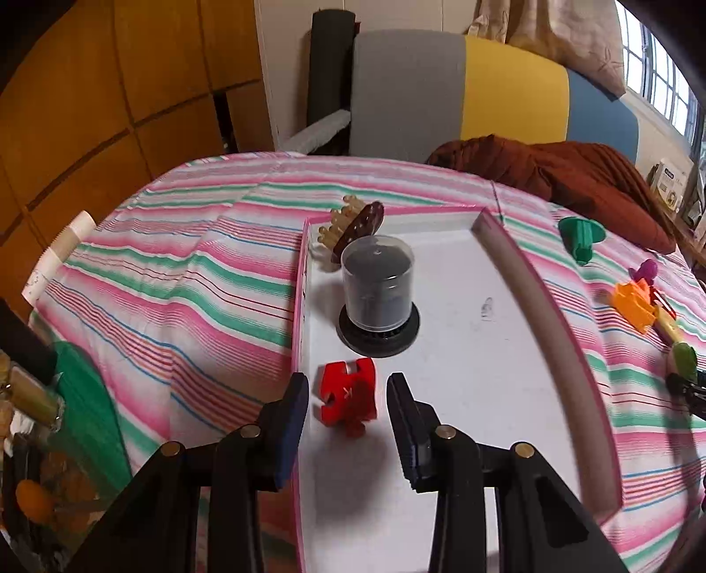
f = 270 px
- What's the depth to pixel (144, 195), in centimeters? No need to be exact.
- Around 43 cm.
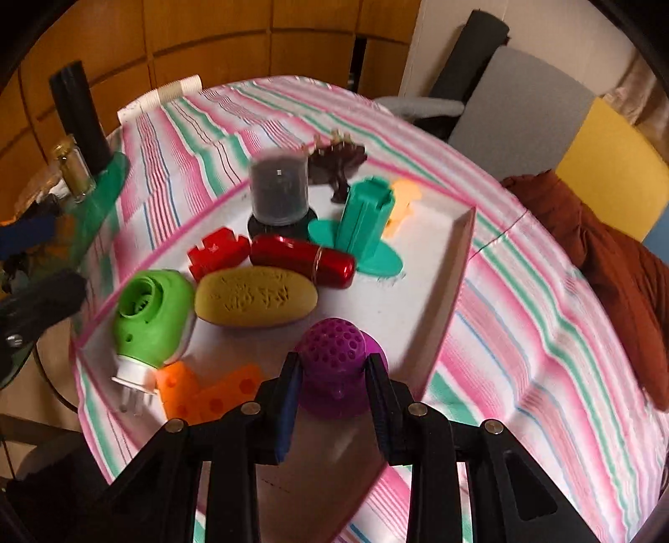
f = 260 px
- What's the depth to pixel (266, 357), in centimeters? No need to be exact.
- Around 15 cm.
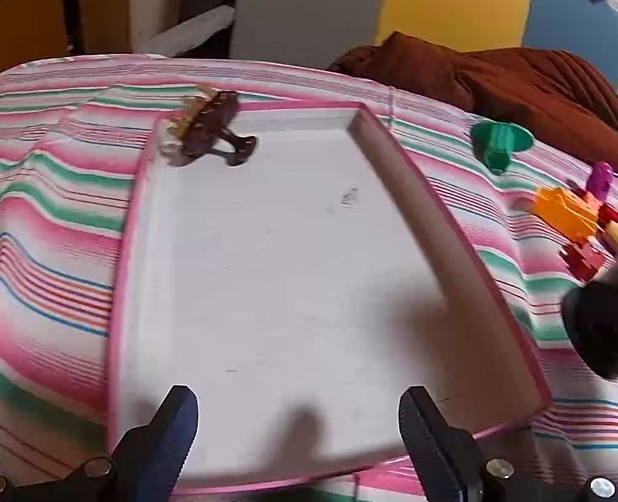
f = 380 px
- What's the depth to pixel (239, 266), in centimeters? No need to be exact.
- Around 22 cm.
